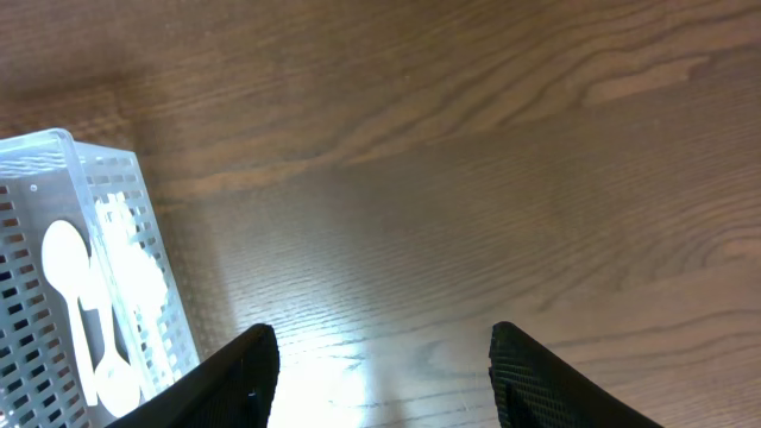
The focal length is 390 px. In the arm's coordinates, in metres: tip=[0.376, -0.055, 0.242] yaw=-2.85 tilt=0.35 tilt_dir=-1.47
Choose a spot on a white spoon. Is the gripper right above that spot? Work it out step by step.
White spoon: pixel (64, 251)
Where the gripper would land: (358, 226)
Offset right in the picture ≈ -0.254 m
Offset up in the picture ≈ -0.021 m
Picture right, in the arm's axes = (cos(yaw), sin(yaw)) = (cos(-2.85), sin(-2.85)) = (-0.958, -0.287)
Picture up, in the arm's axes = (-sin(yaw), cos(yaw)) = (0.287, -0.958)
Move = offset right × picture right + offset up × picture up = -0.254 × (-0.958, -0.287) + (-0.021) × (0.287, -0.958) = (0.237, 0.093) m
Goal = tip + move = (0.376, -0.055) + (0.237, 0.093) = (0.613, 0.038) m
Length of the move = √(0.237² + 0.093²) = 0.255 m
Lined up (within 0.02 m)? 0.255 ≥ 0.02, so no
